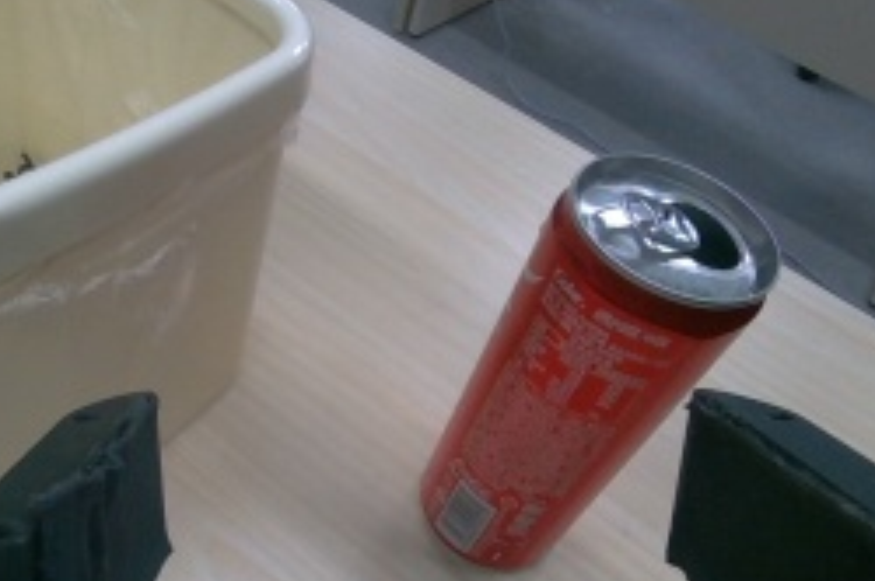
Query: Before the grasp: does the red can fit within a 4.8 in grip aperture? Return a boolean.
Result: true
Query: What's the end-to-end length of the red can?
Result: about 5.8 in
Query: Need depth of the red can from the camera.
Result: about 7.5 in
